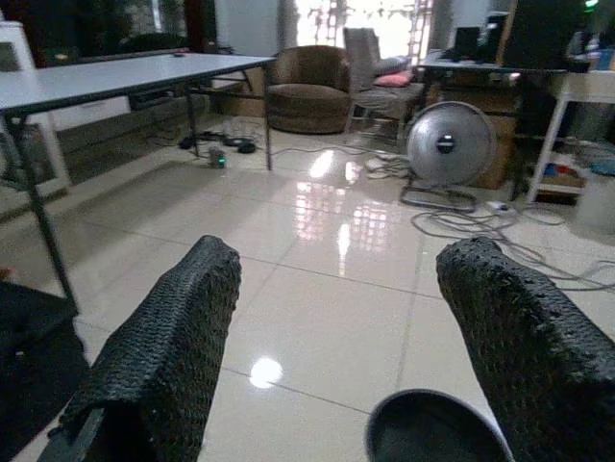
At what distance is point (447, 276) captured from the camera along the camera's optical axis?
0.099 metres

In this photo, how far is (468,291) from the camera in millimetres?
88

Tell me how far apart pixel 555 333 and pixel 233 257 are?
7.9 cm

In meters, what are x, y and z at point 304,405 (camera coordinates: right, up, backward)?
(-0.010, -0.448, -0.988)

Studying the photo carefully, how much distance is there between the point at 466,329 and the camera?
0.317ft

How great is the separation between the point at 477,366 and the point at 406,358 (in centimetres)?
110.4

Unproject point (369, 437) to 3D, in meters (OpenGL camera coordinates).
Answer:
(0.109, -0.367, -0.685)

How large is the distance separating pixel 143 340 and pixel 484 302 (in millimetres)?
66

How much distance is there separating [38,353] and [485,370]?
1116 mm

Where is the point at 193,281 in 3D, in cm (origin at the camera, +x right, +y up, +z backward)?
(-2.2, -1.0, -7.4)

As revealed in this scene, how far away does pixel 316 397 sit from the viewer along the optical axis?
100.6cm

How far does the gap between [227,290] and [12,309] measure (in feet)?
3.687

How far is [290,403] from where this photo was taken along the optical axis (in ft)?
3.260

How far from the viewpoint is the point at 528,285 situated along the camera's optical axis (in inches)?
2.74

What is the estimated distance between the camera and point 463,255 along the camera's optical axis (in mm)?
92

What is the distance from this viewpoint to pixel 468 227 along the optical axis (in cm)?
176.3

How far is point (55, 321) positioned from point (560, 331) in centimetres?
112.7

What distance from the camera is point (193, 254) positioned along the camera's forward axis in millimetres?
103
